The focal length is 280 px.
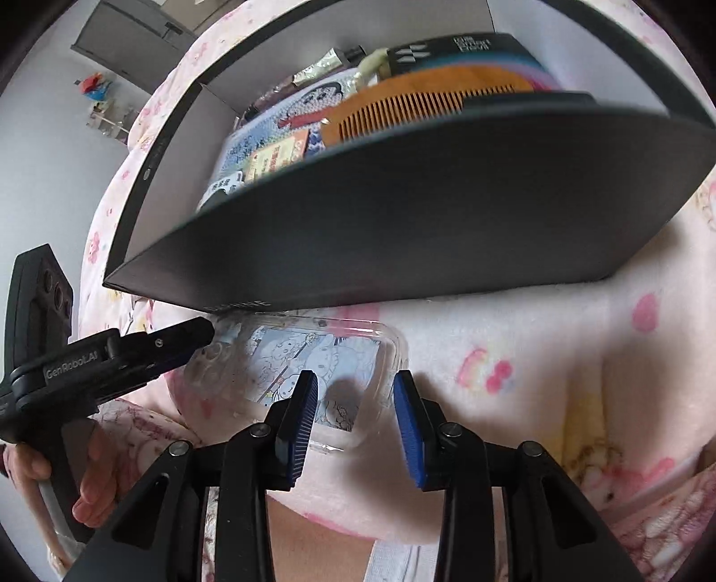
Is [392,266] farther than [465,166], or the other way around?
[392,266]

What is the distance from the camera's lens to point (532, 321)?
0.103m

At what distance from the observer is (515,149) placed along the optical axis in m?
0.039

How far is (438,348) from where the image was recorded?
0.121m

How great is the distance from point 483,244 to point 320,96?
0.169 metres

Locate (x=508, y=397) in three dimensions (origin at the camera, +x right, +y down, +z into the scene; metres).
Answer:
(0.064, 0.038, 0.097)

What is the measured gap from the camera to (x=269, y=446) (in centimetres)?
7.3

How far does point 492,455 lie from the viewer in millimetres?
67

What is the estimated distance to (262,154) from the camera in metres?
0.169

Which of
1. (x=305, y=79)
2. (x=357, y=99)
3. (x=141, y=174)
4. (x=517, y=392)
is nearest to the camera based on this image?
(x=517, y=392)

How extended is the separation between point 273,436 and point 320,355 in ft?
0.241

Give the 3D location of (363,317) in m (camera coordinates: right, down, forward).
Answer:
(0.005, 0.006, 0.147)

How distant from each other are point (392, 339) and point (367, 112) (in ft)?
0.405

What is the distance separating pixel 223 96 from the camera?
8.25 inches

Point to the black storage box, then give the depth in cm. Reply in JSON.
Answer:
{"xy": [402, 223], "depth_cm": 7.0}

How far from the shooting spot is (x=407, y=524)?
3.83 inches

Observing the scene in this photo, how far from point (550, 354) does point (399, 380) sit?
0.220ft

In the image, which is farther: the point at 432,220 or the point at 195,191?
the point at 195,191
